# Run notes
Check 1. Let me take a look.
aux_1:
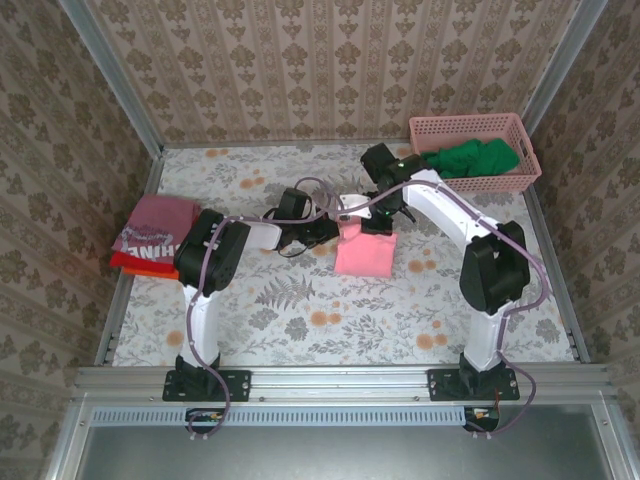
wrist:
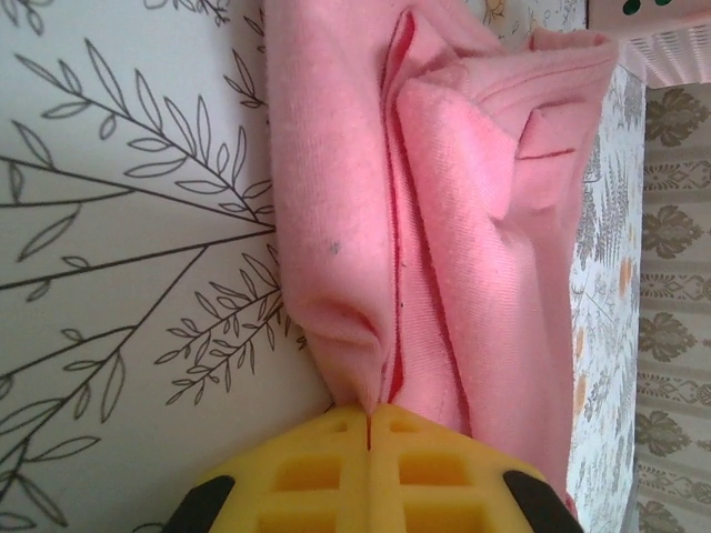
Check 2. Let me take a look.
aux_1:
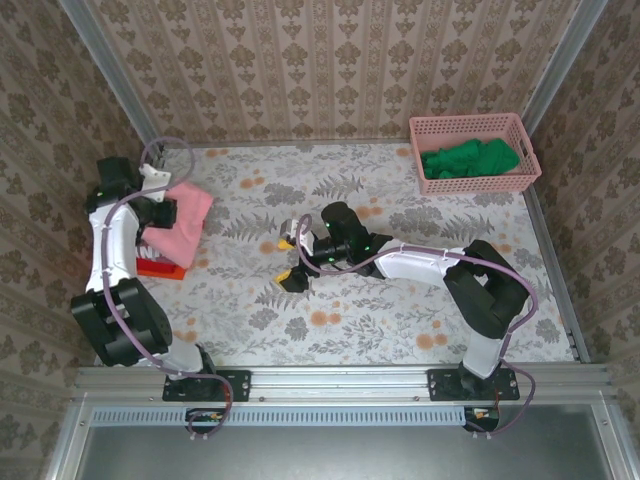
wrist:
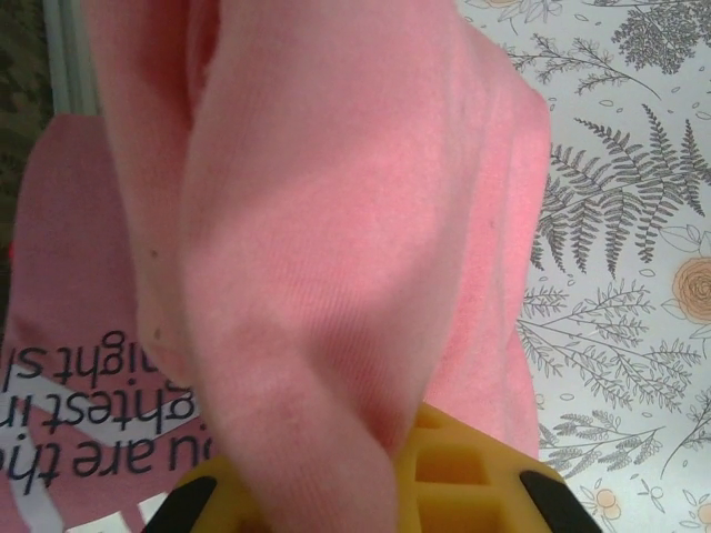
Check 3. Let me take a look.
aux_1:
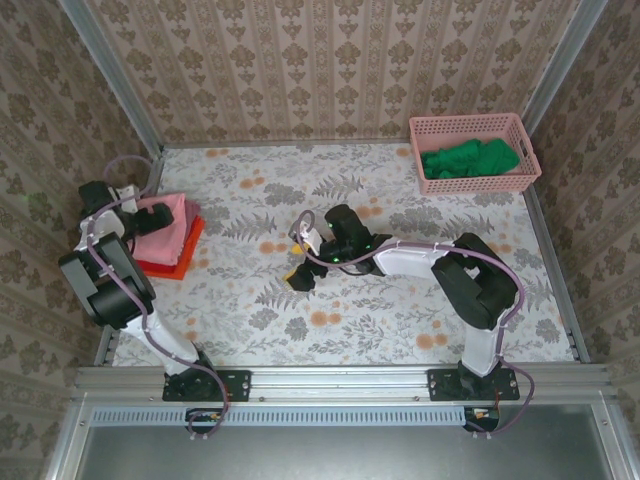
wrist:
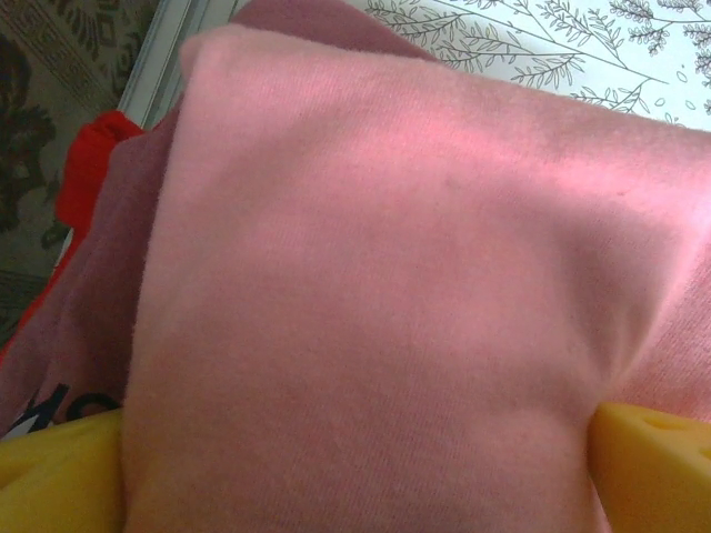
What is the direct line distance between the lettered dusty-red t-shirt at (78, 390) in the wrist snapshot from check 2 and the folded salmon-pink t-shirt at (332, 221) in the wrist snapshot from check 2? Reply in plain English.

The distance from the lettered dusty-red t-shirt at (78, 390) in the wrist snapshot from check 2 to the folded salmon-pink t-shirt at (332, 221) in the wrist snapshot from check 2 is 0.189 meters.

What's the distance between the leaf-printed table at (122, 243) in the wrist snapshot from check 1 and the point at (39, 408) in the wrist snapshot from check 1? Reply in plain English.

Going straight from the leaf-printed table at (122, 243) in the wrist snapshot from check 1 to the point at (39, 408) in the wrist snapshot from check 1 covers 0.023 meters.

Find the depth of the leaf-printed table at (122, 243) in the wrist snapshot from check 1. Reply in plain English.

Along the camera's viewing axis, the leaf-printed table at (122, 243) in the wrist snapshot from check 1 is 0.060 meters out.

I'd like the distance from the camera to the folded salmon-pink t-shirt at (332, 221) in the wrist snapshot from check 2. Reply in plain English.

The folded salmon-pink t-shirt at (332, 221) in the wrist snapshot from check 2 appears at a camera distance of 0.062 meters.

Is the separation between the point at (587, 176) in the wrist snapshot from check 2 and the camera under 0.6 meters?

yes

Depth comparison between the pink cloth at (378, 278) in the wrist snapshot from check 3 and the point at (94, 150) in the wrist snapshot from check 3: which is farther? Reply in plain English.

Of the pink cloth at (378, 278) in the wrist snapshot from check 3 and the point at (94, 150) in the wrist snapshot from check 3, the one sitting further away is the point at (94, 150) in the wrist snapshot from check 3.

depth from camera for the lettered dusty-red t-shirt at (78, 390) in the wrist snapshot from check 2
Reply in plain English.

Relative to the camera, the lettered dusty-red t-shirt at (78, 390) in the wrist snapshot from check 2 sits at a depth of 0.192 meters.

